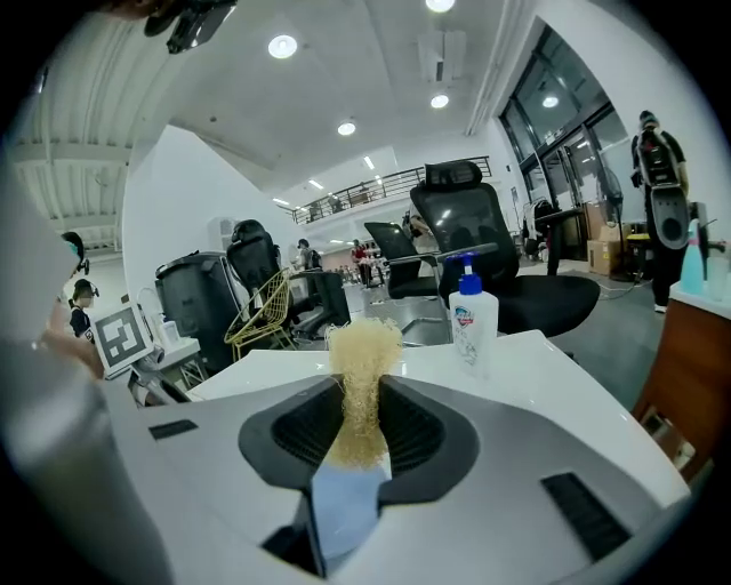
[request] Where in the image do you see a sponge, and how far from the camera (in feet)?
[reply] <363, 355>, 0.3 feet
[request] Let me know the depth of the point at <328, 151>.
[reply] about 16.6 feet
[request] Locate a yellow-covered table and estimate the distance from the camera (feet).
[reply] not in this picture
